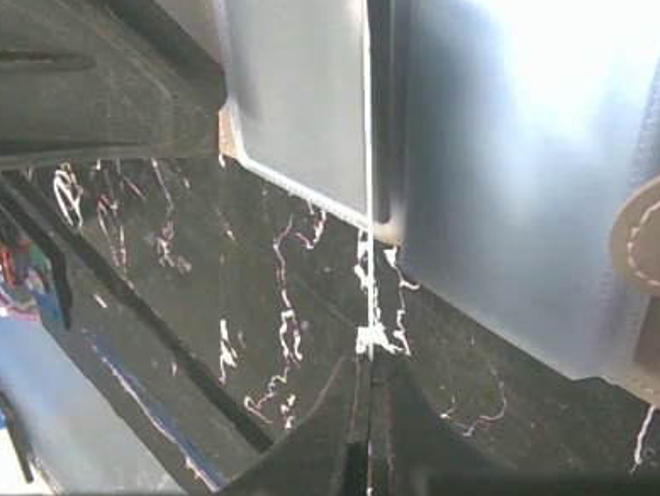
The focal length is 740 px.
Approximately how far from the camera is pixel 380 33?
0.15 m

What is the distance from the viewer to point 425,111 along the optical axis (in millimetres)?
152

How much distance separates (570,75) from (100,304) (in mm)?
355

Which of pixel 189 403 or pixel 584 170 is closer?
pixel 584 170

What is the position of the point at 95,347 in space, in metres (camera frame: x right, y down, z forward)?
(-0.145, 0.062, 0.468)

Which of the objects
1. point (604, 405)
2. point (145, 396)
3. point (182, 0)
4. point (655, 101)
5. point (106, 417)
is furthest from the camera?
point (106, 417)

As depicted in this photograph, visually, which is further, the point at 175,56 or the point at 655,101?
the point at 175,56

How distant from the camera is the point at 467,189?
0.498 feet

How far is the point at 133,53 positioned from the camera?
17.6 centimetres

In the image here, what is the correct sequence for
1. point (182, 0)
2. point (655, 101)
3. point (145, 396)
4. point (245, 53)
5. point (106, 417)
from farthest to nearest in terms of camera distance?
point (106, 417)
point (145, 396)
point (182, 0)
point (245, 53)
point (655, 101)

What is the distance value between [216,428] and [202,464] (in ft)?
0.17

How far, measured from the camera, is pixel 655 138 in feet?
0.37

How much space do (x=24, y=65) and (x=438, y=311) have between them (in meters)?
0.12

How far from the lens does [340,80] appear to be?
169 mm

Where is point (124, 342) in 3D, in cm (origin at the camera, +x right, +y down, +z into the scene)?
(-11.6, 5.4, 42.6)

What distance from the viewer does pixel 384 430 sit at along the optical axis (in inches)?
3.88

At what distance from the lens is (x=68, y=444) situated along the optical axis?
0.68 meters

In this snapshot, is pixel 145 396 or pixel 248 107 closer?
pixel 248 107

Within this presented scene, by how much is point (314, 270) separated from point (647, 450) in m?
0.11

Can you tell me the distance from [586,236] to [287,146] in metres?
0.09

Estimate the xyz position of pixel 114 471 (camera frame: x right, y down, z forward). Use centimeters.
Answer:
(-17.0, 17.8, 59.0)

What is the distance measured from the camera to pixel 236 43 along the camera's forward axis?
0.19 meters

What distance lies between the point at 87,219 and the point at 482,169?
280mm
